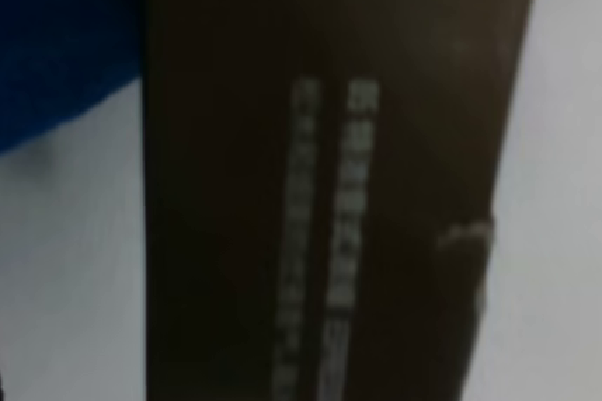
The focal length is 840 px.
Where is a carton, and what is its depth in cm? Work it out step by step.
Location: (319, 268)
Opposite edges: (145, 181), (493, 189)
Apparent size = sqrt((493 - 145)**2 + (189 - 181)**2) = 348 px
Real size ~ 3.1 cm
Distance = focal length * real size / apparent size = 840 * 3.1 / 348 = 7.5 cm
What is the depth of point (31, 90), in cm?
10.0
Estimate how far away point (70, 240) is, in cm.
14.8
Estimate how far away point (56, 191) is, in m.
0.144
